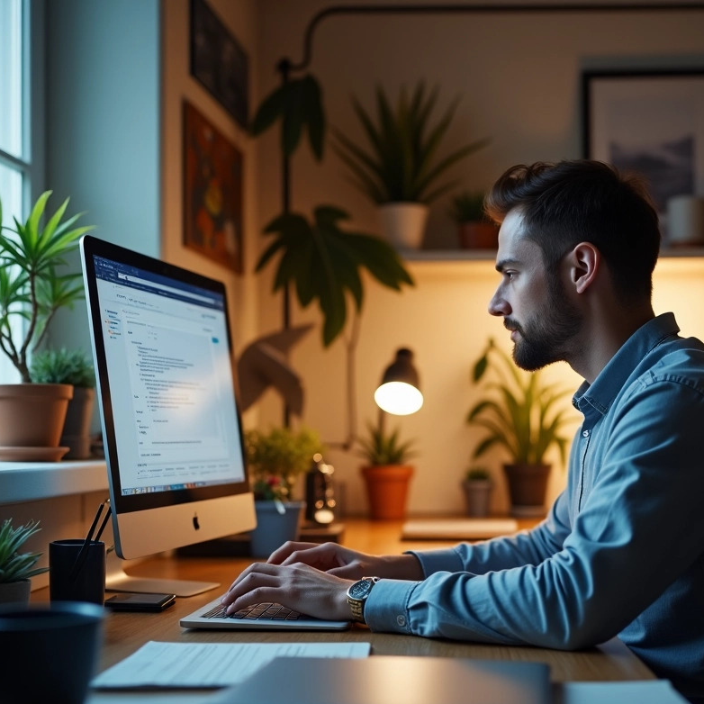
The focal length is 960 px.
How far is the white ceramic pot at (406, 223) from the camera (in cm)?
297.9
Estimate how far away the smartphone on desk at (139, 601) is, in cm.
135.8
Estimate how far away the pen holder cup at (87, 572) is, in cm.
123.4
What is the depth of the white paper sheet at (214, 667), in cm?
97.5
